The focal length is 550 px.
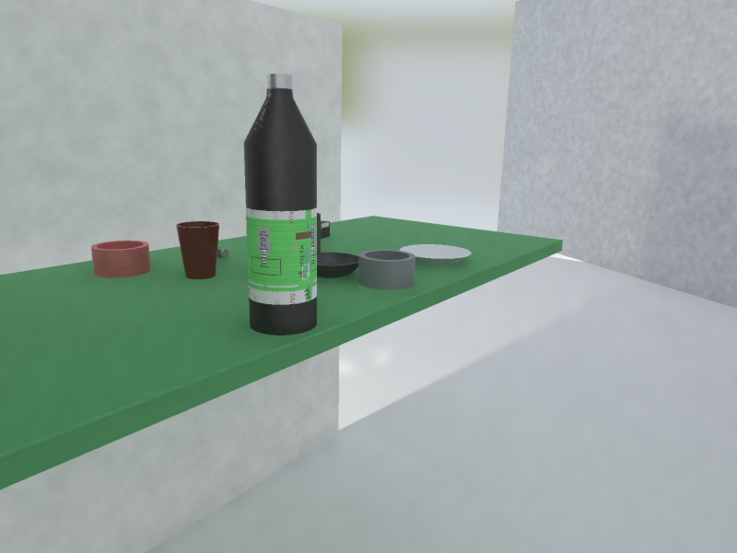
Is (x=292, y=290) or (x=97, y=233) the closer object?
(x=292, y=290)

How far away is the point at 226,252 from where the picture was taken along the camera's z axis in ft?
3.469

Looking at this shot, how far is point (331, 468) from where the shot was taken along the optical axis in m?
1.839

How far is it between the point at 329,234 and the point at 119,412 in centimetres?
91.0

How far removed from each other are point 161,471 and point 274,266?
1040 millimetres

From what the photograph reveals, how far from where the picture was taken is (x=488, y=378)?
2563 millimetres

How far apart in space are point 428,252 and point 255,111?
67.9cm

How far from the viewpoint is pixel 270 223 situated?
0.652 metres

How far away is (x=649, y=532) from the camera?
157.2 centimetres

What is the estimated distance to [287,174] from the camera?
2.099ft

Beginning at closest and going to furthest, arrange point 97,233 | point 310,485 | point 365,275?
1. point 365,275
2. point 97,233
3. point 310,485

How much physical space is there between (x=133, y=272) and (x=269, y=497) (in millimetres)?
1012

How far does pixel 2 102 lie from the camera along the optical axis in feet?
3.371

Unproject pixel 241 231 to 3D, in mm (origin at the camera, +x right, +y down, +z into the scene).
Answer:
(-352, -124, 1530)

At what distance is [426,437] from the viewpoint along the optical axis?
2045 mm

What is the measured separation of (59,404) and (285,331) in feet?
0.854

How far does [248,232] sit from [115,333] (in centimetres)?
20.7

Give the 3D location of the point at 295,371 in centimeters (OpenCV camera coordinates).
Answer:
(-24.0, 31.3, 180.4)

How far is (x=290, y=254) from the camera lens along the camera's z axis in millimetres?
664

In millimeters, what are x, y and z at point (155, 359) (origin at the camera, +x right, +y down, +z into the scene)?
(-234, 92, 603)

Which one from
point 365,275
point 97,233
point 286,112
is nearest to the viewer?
point 286,112

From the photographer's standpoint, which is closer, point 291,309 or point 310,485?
point 291,309
